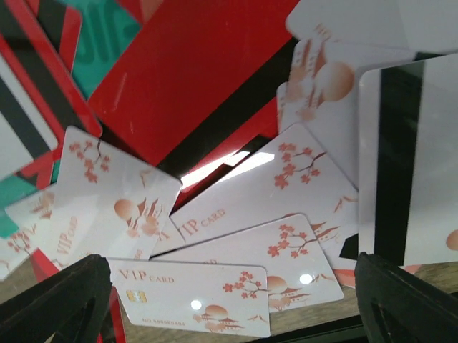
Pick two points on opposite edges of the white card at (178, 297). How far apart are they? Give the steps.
Physical span: about 8.5 cm
Edge pixels: (118, 294), (267, 302)
Span in pixels = sqrt((267 - 118)^2 + (302 - 294)^2) = 149 px
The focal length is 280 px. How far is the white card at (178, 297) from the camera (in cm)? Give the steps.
Distance from the camera = focal length * physical span / span in pixels = 280 * 8.5 / 149 = 16.0 cm
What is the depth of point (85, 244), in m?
0.147
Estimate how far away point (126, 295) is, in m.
0.159
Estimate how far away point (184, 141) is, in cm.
11.2
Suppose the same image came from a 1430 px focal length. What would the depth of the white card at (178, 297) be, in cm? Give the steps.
Distance from the camera = focal length * physical span / span in pixels = 1430 * 8.5 / 149 = 81.6 cm
